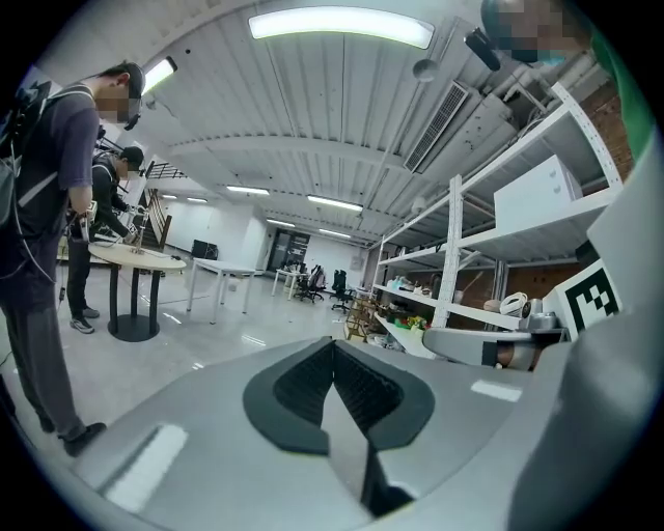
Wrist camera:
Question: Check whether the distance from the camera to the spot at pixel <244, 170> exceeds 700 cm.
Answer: No

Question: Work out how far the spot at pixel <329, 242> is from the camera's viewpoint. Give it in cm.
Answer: Approx. 518.6 cm

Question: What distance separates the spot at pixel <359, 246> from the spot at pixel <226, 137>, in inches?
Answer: Approx. 183.1 in

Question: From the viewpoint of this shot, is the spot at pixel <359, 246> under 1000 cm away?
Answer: Yes

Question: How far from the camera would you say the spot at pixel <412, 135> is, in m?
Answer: Approx. 1.515 m

